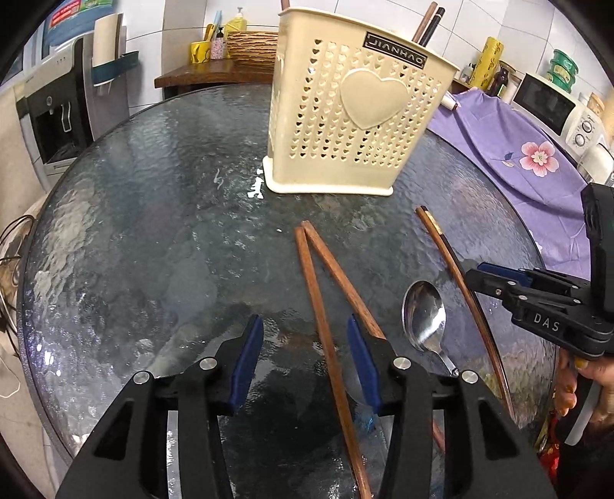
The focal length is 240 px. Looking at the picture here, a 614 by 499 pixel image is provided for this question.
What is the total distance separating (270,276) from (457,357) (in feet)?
0.500

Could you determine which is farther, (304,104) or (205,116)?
(205,116)

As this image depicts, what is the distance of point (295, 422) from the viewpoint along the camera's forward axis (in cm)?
10.5

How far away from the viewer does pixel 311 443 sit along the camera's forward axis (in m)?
0.098

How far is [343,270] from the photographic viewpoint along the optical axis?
17.0cm

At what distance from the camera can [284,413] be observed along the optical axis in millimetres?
107

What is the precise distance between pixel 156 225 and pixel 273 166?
0.110m

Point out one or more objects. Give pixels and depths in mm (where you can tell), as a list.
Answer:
- cream perforated utensil holder (352, 116): 149 mm
- round glass table (154, 231)
- microwave (557, 108)
- water dispenser (58, 111)
- metal spoon (424, 314): 136 mm

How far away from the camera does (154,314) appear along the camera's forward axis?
122 millimetres

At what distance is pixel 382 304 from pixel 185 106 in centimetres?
43.4

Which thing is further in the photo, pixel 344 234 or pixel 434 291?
pixel 344 234

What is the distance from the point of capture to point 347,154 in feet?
0.601

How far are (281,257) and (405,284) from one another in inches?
3.83

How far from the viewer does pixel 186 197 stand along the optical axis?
0.184 meters

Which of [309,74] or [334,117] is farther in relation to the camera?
[334,117]

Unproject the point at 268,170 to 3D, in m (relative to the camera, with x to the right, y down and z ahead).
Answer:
(-0.037, -0.084, 0.212)

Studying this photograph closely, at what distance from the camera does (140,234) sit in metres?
0.153

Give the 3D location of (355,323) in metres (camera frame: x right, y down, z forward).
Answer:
(0.022, 0.030, 0.105)
